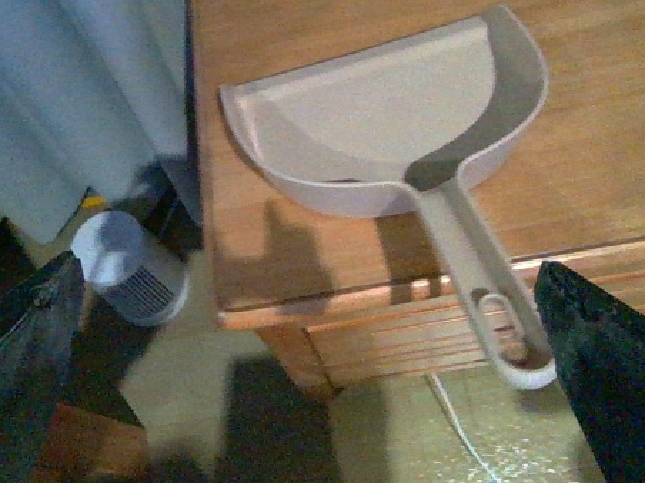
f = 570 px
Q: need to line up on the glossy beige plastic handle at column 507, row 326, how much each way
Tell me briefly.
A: The offset is 0.113 m right and 0.141 m down.
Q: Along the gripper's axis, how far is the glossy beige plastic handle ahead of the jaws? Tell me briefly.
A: Roughly 0.120 m ahead of the tips.
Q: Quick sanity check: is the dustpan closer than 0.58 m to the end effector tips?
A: yes
